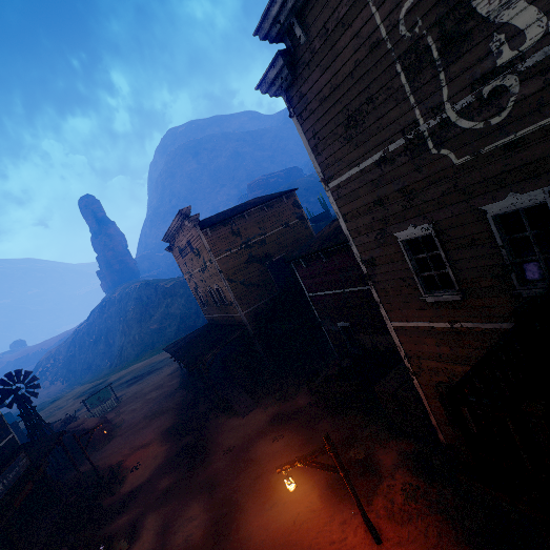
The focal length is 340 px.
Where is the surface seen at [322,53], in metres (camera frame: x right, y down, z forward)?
(0.97, -4.60, 7.09)

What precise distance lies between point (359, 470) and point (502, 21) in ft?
40.5

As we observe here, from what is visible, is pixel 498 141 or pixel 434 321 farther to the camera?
pixel 434 321

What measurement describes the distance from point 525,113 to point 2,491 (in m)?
20.8

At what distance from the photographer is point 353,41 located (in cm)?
642

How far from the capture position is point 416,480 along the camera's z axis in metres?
10.2

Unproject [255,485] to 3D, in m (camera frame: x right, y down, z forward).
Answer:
(-0.82, 8.47, 13.35)

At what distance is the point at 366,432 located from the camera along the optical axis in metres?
13.1

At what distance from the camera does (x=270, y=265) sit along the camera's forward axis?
1327 inches

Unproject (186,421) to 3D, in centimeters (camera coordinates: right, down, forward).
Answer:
(-610, 1007, 2285)

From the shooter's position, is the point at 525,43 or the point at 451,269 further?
the point at 451,269

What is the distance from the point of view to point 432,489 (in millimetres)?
9631

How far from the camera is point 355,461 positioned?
12.1 m

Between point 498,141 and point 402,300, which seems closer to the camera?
point 498,141

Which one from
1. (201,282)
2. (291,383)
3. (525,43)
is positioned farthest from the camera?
(201,282)

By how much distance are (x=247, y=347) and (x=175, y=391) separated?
40.1 feet

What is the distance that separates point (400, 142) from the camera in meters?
6.53

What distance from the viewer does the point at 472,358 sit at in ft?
24.3

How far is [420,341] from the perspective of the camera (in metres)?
8.49

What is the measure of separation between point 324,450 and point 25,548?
14.4 metres

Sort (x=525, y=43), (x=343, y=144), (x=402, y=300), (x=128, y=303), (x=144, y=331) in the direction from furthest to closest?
(x=128, y=303)
(x=144, y=331)
(x=402, y=300)
(x=343, y=144)
(x=525, y=43)

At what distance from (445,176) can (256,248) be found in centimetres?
1778

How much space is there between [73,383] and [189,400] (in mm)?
57152
